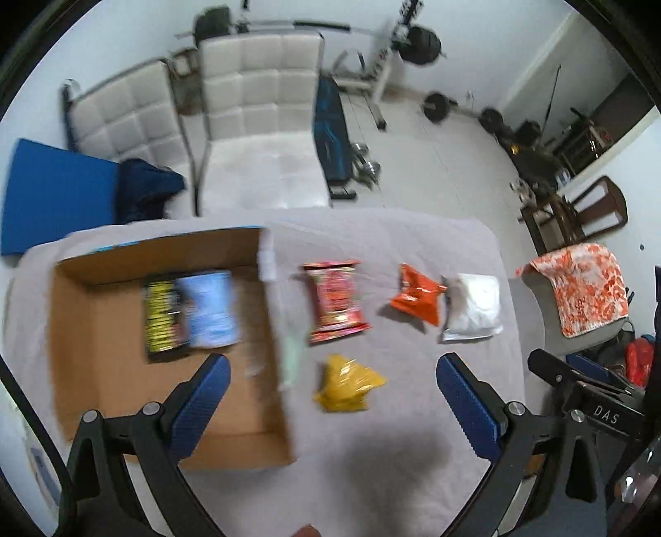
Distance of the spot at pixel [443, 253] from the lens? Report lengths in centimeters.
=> ~42.4 centimeters.
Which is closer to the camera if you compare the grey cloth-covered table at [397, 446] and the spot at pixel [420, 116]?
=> The grey cloth-covered table at [397, 446].
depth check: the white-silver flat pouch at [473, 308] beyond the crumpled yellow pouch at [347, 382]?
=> Yes.
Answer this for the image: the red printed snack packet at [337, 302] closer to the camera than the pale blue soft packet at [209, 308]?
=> No.
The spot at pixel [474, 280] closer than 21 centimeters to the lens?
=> No.
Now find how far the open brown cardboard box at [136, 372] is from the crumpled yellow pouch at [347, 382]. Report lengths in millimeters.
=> ~307 millimeters.
